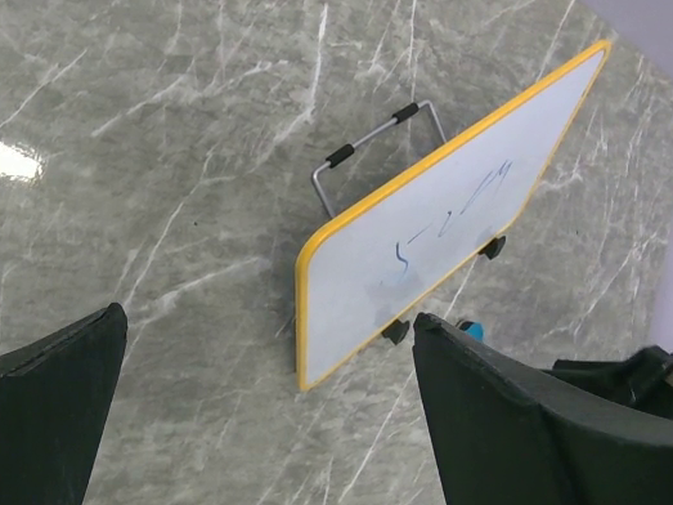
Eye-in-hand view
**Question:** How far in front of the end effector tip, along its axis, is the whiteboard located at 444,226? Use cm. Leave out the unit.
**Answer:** 18.3

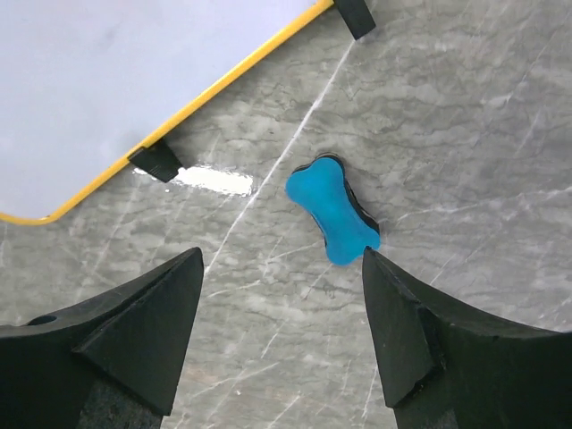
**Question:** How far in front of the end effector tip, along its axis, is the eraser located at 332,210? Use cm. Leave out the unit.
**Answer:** 6.2

